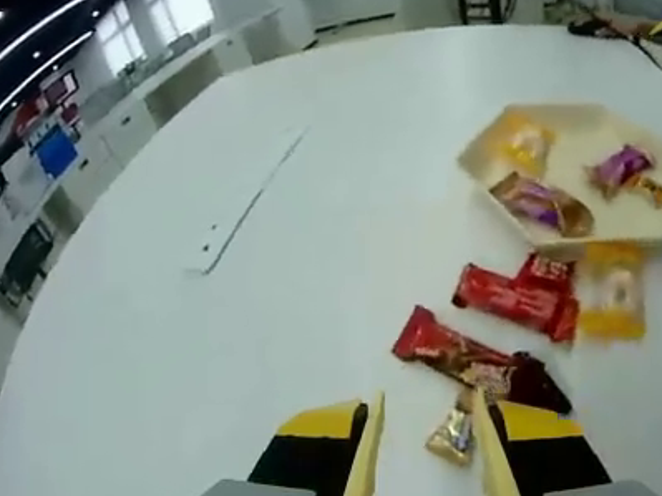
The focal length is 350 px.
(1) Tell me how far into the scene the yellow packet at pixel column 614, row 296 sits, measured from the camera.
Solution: 0.163 metres
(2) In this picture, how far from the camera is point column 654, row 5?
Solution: 1.213 metres
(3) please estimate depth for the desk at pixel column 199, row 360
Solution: 0.291 metres
